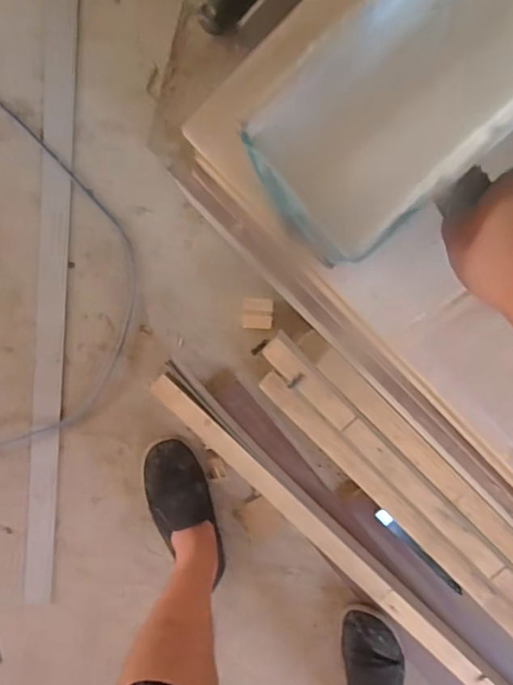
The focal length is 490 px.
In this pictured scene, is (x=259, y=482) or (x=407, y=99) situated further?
(x=259, y=482)

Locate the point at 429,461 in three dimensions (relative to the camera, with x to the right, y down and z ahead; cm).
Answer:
(26.5, 18.3, 75.4)

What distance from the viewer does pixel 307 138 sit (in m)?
0.284

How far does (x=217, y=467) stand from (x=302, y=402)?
0.651ft

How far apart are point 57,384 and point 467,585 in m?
0.779

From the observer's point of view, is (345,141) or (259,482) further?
(259,482)

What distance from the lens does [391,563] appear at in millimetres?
855

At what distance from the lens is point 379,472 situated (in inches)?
31.05

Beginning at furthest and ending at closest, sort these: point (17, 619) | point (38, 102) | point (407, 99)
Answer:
point (17, 619) → point (38, 102) → point (407, 99)

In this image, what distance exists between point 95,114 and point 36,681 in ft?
3.355

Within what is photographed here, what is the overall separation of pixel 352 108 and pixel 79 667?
1031 mm

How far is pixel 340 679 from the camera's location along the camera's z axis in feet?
2.949

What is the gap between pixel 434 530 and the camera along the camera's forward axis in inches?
31.88

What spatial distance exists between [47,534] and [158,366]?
36.0cm

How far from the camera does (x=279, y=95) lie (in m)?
0.264

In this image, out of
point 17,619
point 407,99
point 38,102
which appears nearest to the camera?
point 407,99

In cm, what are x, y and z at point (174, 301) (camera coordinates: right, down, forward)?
(-14.0, -7.0, 83.8)

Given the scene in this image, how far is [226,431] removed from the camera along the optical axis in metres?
0.821

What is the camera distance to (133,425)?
0.857 meters

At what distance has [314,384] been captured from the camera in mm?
770

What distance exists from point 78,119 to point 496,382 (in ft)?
2.477

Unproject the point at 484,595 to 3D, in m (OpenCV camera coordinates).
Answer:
(0.386, 0.428, 0.833)

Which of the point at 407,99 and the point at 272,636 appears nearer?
the point at 407,99
